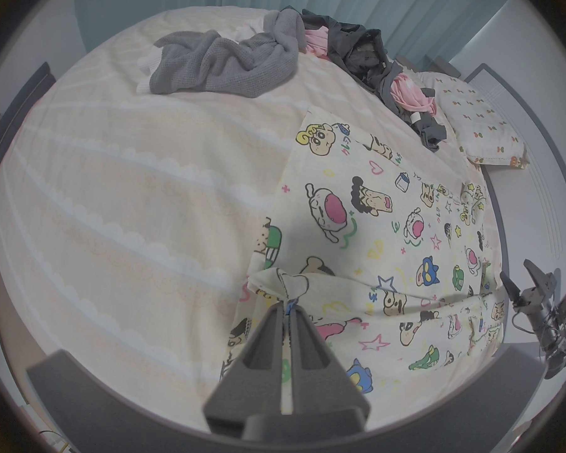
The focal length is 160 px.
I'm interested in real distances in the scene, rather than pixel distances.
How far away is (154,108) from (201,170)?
12.3 centimetres

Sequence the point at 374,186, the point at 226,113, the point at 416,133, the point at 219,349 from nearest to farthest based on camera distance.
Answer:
the point at 219,349 < the point at 226,113 < the point at 374,186 < the point at 416,133

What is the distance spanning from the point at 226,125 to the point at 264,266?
5.78 inches

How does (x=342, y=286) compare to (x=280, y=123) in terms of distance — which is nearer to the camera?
(x=342, y=286)

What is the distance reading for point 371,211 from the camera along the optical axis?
166mm

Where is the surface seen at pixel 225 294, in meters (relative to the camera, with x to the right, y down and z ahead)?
(-0.044, 0.052, 0.115)

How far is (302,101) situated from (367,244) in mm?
206

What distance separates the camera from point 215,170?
5.40 inches

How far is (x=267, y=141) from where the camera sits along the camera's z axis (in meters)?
0.158

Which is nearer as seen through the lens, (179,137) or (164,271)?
(164,271)

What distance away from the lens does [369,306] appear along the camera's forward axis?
12.9 centimetres

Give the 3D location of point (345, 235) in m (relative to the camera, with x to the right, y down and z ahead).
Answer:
(0.061, 0.009, 0.150)

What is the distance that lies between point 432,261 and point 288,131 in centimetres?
25.9

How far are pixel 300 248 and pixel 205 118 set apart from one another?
0.551 ft

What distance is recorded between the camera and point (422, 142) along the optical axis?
261mm

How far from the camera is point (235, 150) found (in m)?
0.146

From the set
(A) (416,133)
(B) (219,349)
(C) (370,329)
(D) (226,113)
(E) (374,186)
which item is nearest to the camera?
(B) (219,349)

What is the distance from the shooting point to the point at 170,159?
131mm

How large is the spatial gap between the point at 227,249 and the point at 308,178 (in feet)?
0.333

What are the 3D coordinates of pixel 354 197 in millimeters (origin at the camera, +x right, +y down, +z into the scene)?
(77, -31, 165)

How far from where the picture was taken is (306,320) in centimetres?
7.5

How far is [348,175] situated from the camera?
0.170 m

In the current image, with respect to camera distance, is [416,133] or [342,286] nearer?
[342,286]
